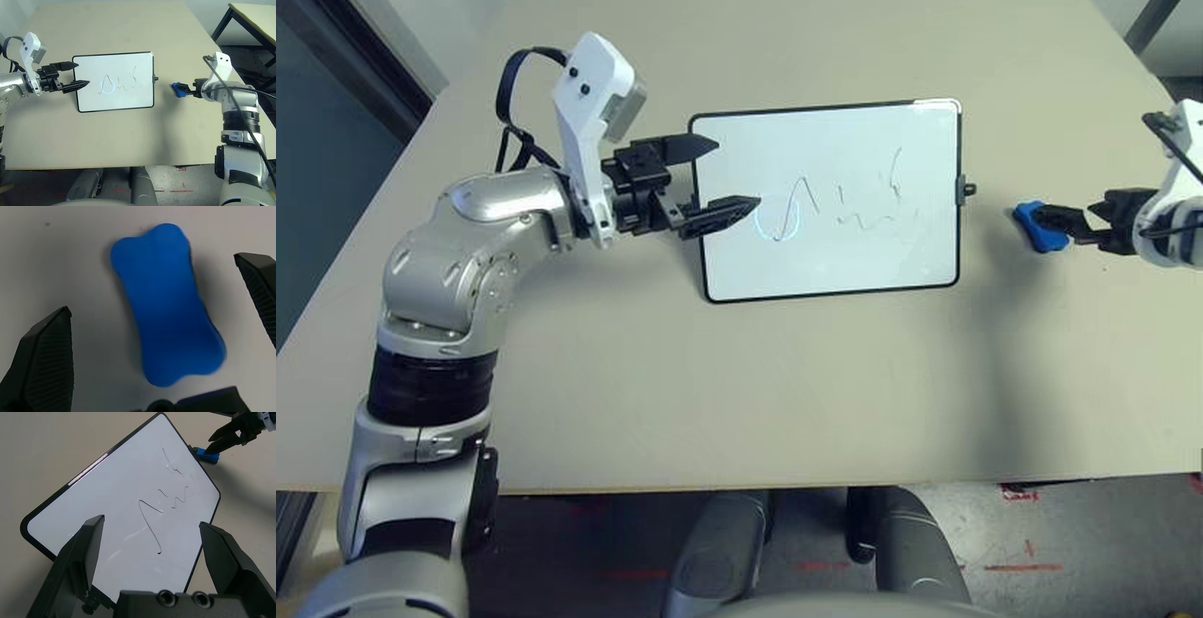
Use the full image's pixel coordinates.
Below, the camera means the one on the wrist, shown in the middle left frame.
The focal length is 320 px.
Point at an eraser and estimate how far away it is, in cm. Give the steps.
Position in the image: (167, 306)
Edges: (133, 314), (198, 295)
Size in pixels = √((198 − 133)² + (314 − 295)²) = 68 px
True size ≈ 3.0 cm
Depth = focal length × true size ÷ size in pixels = 320 × 3.0 ÷ 68 = 14.1 cm
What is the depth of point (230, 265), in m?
0.14
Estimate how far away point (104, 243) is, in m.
0.15
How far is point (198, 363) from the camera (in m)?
0.14
